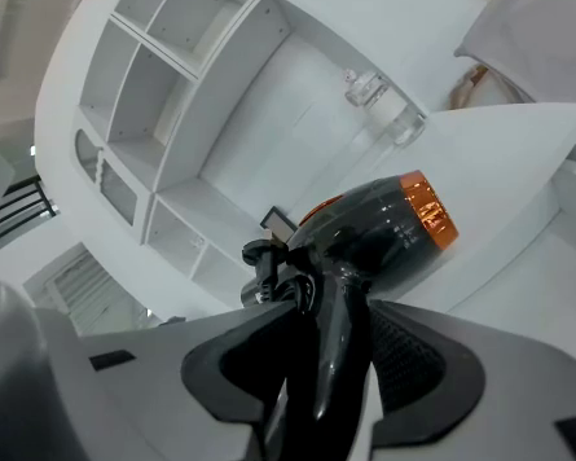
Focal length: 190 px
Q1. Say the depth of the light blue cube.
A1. I don't see any light blue cube in this image.

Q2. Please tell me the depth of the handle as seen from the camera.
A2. Approximately 96 millimetres.

